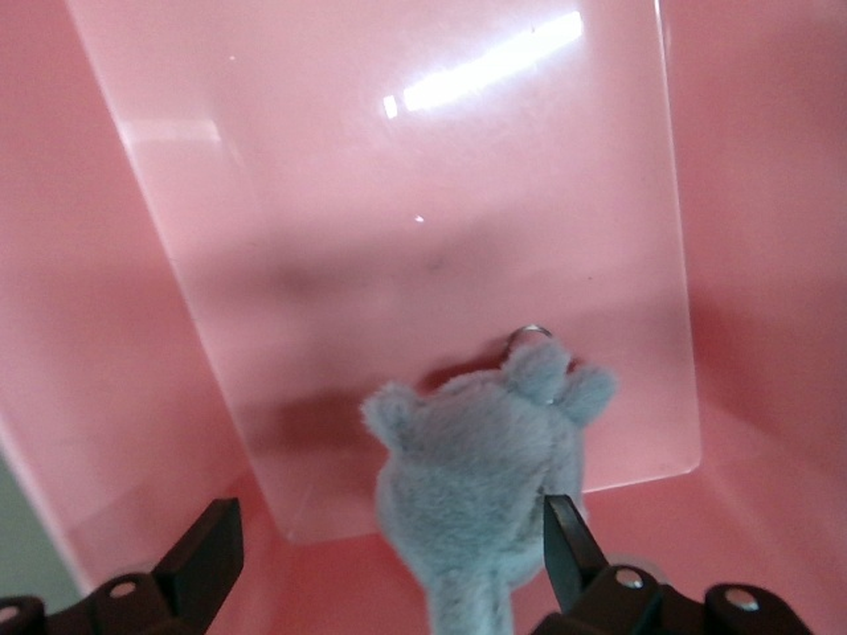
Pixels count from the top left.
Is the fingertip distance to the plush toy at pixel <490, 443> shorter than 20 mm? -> no
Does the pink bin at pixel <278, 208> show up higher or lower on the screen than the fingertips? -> higher
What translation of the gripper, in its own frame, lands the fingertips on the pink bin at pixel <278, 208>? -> left 51 mm, up 100 mm, forward 66 mm
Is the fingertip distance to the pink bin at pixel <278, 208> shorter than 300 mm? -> yes
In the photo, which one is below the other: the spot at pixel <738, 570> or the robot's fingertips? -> the spot at pixel <738, 570>
